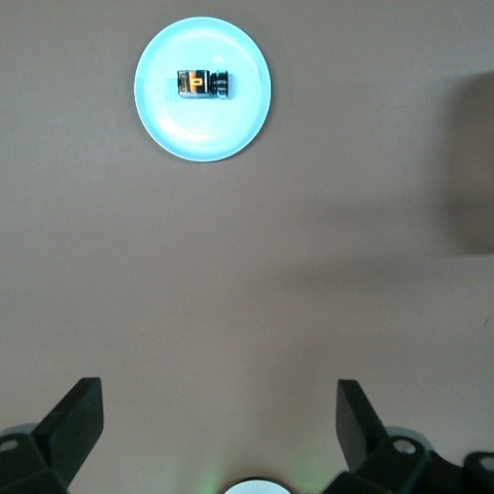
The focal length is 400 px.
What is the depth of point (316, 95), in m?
0.552
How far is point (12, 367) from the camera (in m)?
0.649
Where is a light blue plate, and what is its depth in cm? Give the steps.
Position in the image: (212, 129)
Edge pixels: (134, 89), (270, 89)
Size in the image = 270 − 134 = 136 px
Actual size ≈ 18.5 cm
Distance from the camera = focal length × actual size / size in the image = 400 × 18.5 / 136 = 54.4 cm
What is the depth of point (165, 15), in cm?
53.5
